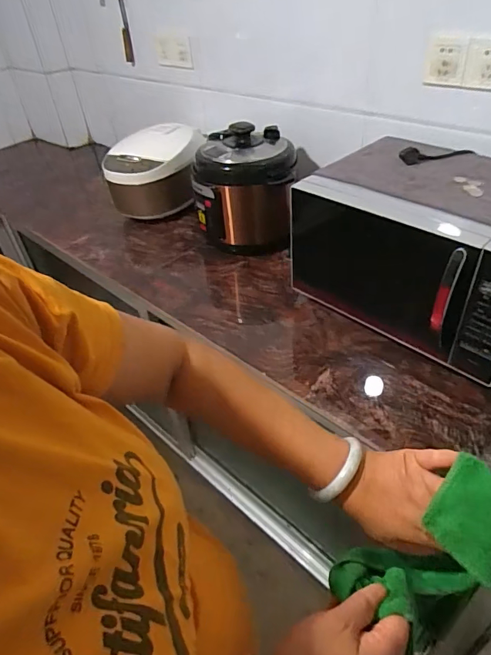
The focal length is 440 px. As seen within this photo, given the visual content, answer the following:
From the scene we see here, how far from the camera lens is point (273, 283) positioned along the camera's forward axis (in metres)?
1.064

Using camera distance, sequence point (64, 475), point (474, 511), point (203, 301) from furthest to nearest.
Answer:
point (203, 301) → point (474, 511) → point (64, 475)

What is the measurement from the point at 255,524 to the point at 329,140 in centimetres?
115.0

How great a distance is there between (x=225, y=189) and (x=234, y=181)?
0.027 metres

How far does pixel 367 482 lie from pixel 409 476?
0.040 metres

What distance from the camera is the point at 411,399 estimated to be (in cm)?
77.6

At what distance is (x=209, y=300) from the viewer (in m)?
1.067

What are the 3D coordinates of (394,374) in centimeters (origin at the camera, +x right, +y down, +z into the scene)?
(27.6, 8.7, 81.9)

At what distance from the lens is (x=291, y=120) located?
122.1 cm

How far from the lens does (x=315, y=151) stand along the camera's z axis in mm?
1251

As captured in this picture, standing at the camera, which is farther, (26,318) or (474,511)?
(474,511)

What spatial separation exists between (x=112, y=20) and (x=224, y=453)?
1550mm

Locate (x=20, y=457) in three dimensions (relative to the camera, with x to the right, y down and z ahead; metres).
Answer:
(-0.122, 0.070, 0.239)

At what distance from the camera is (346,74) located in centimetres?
138.2

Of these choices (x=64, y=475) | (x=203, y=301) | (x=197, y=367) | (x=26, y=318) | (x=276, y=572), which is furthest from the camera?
(x=276, y=572)

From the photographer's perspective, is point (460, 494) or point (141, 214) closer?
point (460, 494)

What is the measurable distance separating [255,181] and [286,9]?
1.962ft

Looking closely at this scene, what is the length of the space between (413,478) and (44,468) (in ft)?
1.074

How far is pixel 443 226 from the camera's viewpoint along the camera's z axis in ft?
2.189

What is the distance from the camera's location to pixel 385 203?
752 millimetres

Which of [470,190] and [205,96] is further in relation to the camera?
[205,96]

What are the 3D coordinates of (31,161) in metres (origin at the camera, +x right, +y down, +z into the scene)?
(-1.030, -0.798, 2.128)

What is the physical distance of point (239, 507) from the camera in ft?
4.629
